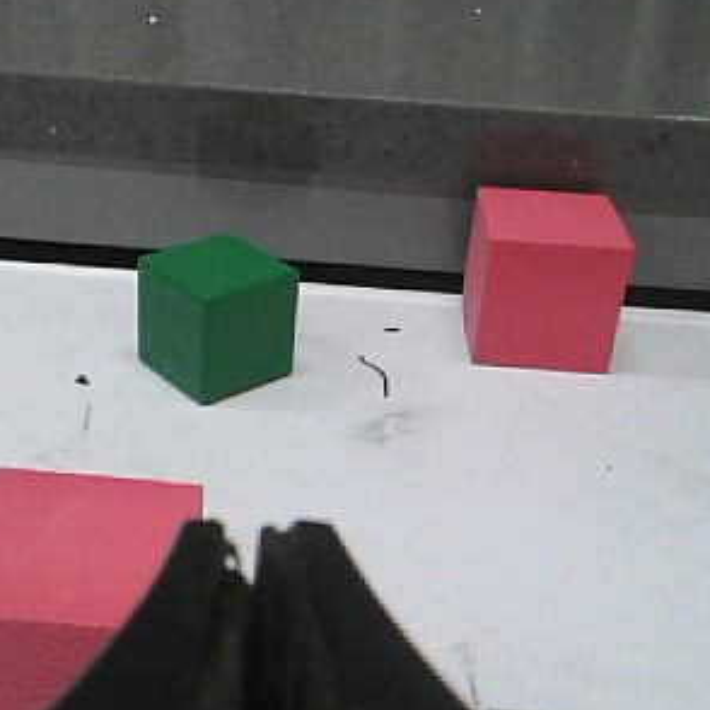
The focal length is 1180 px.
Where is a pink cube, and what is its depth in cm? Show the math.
Pixel: (549, 257)
Endpoints: (541, 366), (555, 192)
Size in pixels = sqrt((555 - 541)**2 + (366 - 192)**2) = 175 px
True size ~ 7.9 cm
Distance from the camera = focal length * true size / size in pixels = 1180 * 7.9 / 175 = 53.3 cm
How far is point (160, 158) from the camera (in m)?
0.560
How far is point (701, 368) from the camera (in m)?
0.524
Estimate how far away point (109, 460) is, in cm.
43.9
